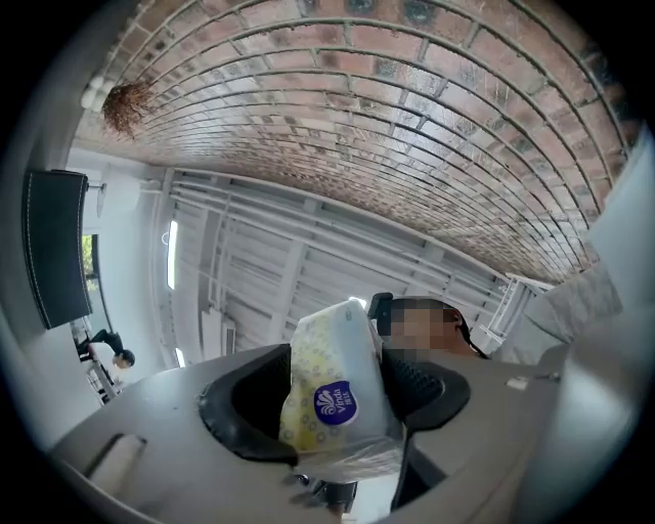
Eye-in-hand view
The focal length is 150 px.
Question: The spot at (380, 298) is how far from the camera? A rough figure will do.
Answer: ~0.4 m.

Question: which is deeper the spot at (248, 321) or the spot at (431, 289)
Answer: The spot at (248, 321).

Question: Between the spot at (406, 177) and the spot at (247, 143), which is nearer the lens?
Answer: The spot at (406, 177).

Question: Depth estimate for the spot at (345, 269), please. A rough figure will do.
Answer: ~2.2 m.

Question: What is the depth value of the spot at (219, 334)? A rough figure will do.
Answer: ~2.2 m.

Question: How far is the spot at (380, 298) to the spot at (406, 177)? A rough figure will do.
Answer: ~0.5 m.

